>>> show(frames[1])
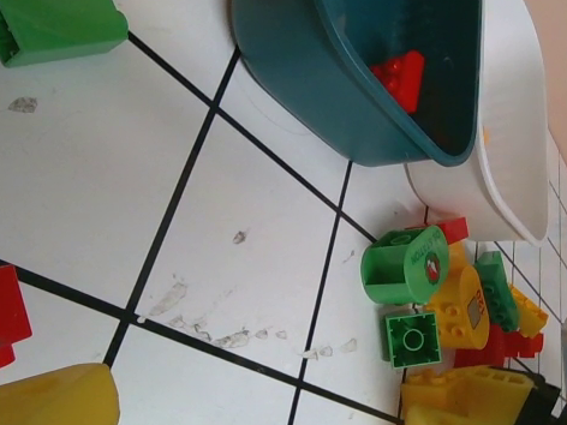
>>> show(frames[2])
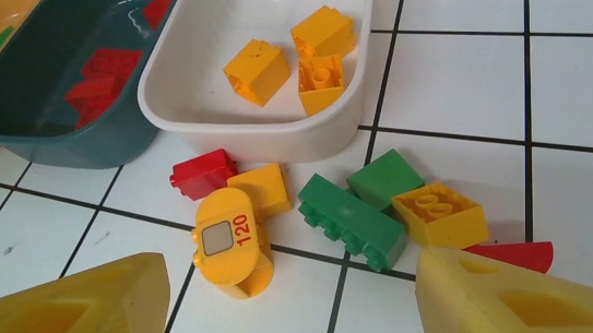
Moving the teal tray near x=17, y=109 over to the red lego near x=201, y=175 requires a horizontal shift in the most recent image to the right.
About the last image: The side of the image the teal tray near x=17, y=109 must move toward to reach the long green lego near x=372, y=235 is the right.
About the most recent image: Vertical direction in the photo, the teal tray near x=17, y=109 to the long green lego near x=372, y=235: down.
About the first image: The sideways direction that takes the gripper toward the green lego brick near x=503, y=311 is right.
